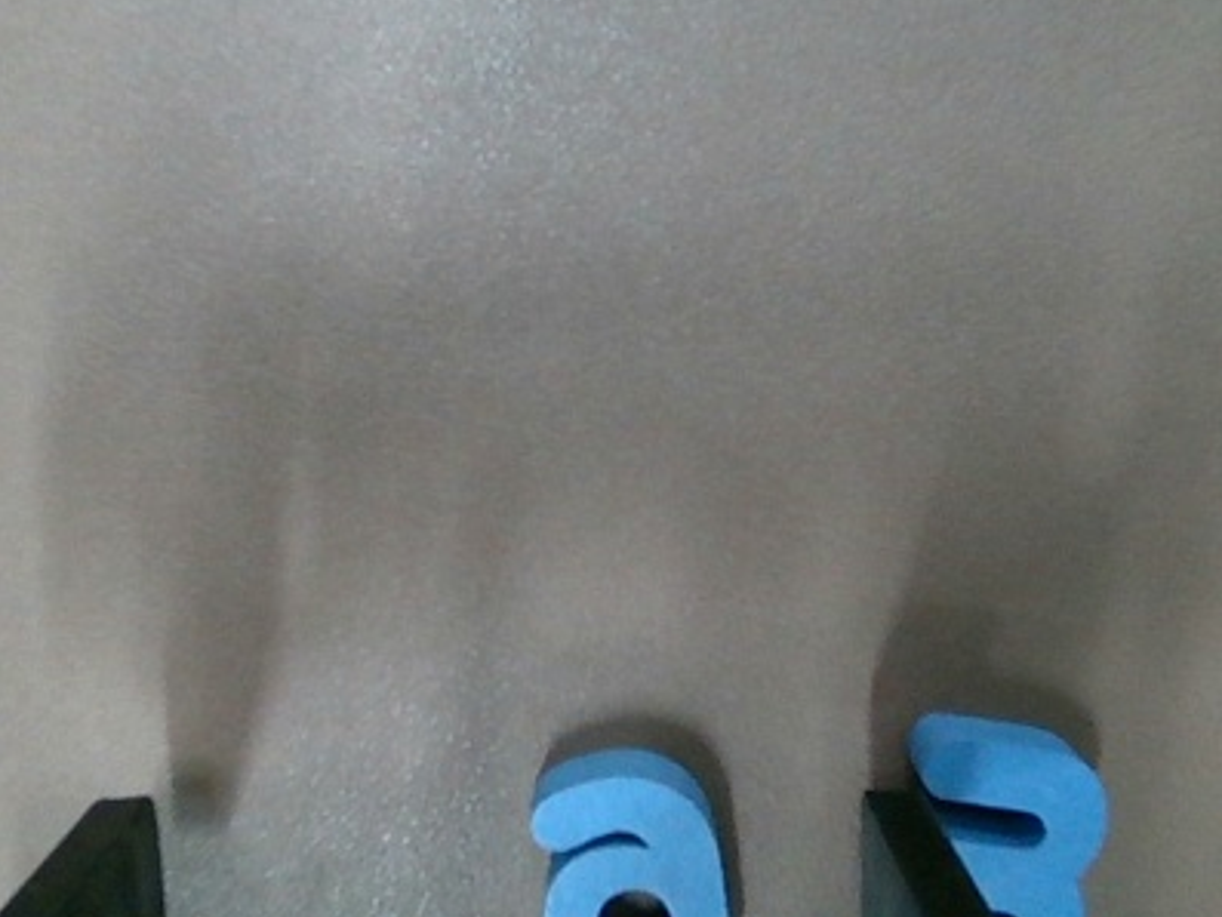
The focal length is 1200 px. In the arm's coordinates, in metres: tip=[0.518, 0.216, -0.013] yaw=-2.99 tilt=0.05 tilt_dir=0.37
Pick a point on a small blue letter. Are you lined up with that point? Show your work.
Small blue letter: pixel (635, 900)
Spot straight below the gripper: (513, 807)
Error right in the image: about 0.017 m
Error up in the image: about -0.009 m
Image right, in the arm's axes = (cos(yaw), sin(yaw)) = (cos(-2.99), sin(-2.99)) = (-0.989, -0.151)
Image up, in the arm's axes = (-sin(yaw), cos(yaw)) = (0.151, -0.989)
Move = error right * image right + error up * image up = 0.017 * (-0.989, -0.151) + (-0.009) * (0.151, -0.989) = (-0.018, 0.006) m
Target = tip + move = (0.518, 0.216) + (-0.018, 0.006) = (0.500, 0.222) m
Distance to move = sqrt((-0.018)^2 + 0.006^2) = 0.019 m
Lined up (within 0.02 m)? 0.019 < 0.02, so yes
